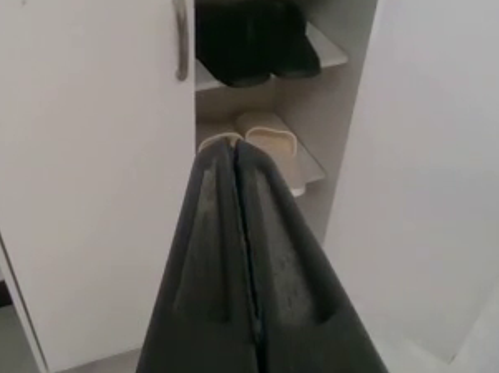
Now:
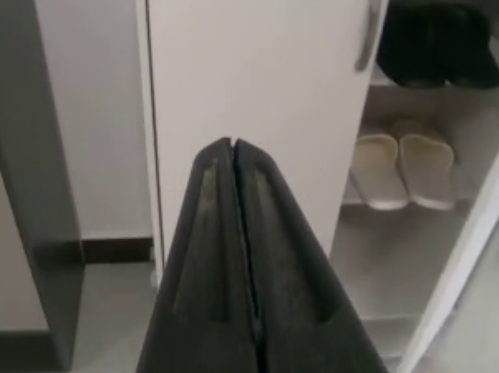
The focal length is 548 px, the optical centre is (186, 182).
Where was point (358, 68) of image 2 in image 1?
[180, 77]
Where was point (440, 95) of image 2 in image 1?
[274, 85]
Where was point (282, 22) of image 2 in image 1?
[89, 42]
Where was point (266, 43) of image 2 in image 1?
[77, 67]
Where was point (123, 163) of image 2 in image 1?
out of view
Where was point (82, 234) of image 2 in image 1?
out of view
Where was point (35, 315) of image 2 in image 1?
out of view
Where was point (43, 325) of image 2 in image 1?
out of view
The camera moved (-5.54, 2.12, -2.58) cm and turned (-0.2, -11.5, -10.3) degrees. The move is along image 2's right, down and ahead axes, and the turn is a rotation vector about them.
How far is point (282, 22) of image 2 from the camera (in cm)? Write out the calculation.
Match in image 1: (89, 42)
Lens distortion: small
With the camera's turn undone = (89, 42) rotated by (0.2, 11.5, 10.3) degrees = (226, 36)
Shift in x = 226 − 282 = -56 px
Pixels from centre = 226 − 186 = 40 px
Depth = (focal length × move right − pixels from centre × move ahead) / shift = (548 × (-5.54) − 40 × (-2.58)) / (-56) = (-3035.92 − (-103.2)) / (-56) = -2932.72 / (-56) = 52.4 cm
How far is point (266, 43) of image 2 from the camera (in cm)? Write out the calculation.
Match in image 1: (77, 67)
Lens distortion: small
With the camera's turn undone = (77, 67) rotated by (0.2, 11.5, 10.3) degrees = (210, 59)
Shift in x = 210 − 266 = -56 px
Pixels from centre = 210 − 186 = 24 px
Depth = (focal length × move right − pixels from centre × move ahead) / shift = (548 × (-5.54) − 24 × (-2.58)) / (-56) = (-3035.92 − (-61.92)) / (-56) = -2974 / (-56) = 53.1 cm
